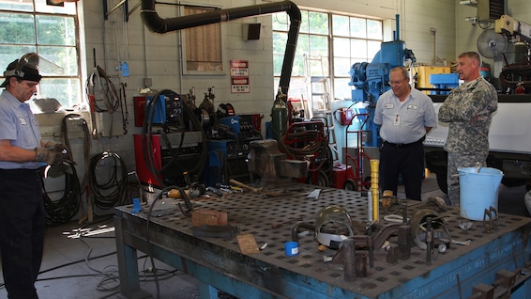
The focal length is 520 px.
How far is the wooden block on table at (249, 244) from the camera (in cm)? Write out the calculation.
Edges: (244, 233), (251, 254)
Actual size parallel to the image plane ≈ 9.2 cm
Apparent size = √((251 - 244)² + (254 - 233)²) = 22 px
Depth = focal length × actual size / apparent size = 520 × 9.2 / 22 = 217.5 cm
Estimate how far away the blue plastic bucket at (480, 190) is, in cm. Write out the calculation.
Edges: (481, 167), (481, 221)
Actual size parallel to the image plane ≈ 25.3 cm
Apparent size = 221 - 167 = 54 px
Depth = focal length × actual size / apparent size = 520 × 25.3 / 54 = 243.6 cm
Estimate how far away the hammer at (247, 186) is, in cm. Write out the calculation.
Edges: (228, 180), (261, 191)
Actual size parallel to the image plane ≈ 23.1 cm
Apparent size = √((261 - 228)² + (191 - 180)²) = 35 px
Depth = focal length × actual size / apparent size = 520 × 23.1 / 35 = 343.2 cm
